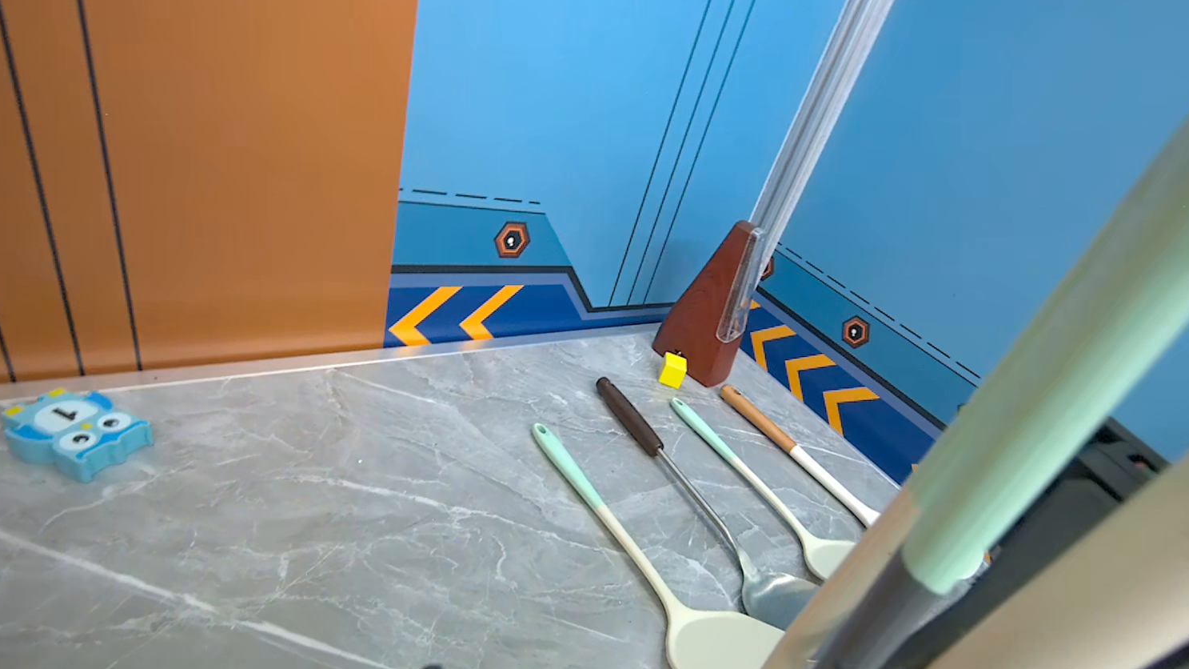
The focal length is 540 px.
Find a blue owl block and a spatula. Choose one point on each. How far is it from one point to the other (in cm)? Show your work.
Blue owl block: pixel (66, 430), depth: about 36.2 cm
Spatula: pixel (722, 644), depth: about 43.4 cm
Offset in the image plane: about 48.3 cm
Depth offset = 43.4 - 36.2 = 7.2 cm
Distance = sqrt(offset in the image plane^2 + depth offset^2) = sqrt(48.3^2 + 7.2^2) = 48.8 cm
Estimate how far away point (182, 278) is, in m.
0.447
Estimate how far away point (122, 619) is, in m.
0.308
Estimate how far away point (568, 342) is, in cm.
70.9
